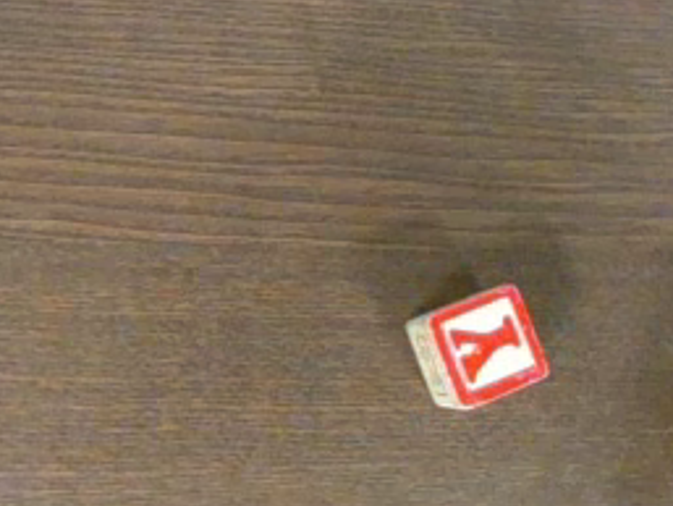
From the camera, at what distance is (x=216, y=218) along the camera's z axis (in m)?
0.280

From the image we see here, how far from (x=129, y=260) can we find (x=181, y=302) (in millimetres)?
22

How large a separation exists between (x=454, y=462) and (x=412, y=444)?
0.015 metres

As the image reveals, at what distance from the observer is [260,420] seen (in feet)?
0.892

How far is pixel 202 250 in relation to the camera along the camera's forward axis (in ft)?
0.912

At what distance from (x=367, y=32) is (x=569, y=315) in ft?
0.389

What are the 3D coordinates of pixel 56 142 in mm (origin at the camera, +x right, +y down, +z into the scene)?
(-91, -35, 278)

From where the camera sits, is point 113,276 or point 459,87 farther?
point 459,87

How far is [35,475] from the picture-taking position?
0.261 m

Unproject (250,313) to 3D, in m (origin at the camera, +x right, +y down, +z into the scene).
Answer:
(-0.028, 0.020, 0.277)

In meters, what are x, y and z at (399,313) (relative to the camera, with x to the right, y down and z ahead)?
(0.021, 0.020, 0.283)

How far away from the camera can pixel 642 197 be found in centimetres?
30.0

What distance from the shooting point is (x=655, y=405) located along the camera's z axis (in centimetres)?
28.9

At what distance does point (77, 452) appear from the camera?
0.264 meters

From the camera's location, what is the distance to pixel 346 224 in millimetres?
285

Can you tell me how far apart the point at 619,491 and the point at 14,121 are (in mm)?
235

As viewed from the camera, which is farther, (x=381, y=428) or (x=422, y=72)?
(x=422, y=72)

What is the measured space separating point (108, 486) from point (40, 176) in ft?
0.333

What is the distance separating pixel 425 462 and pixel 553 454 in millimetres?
44

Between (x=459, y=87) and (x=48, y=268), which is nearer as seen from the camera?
(x=48, y=268)

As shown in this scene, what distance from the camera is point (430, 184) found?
291mm
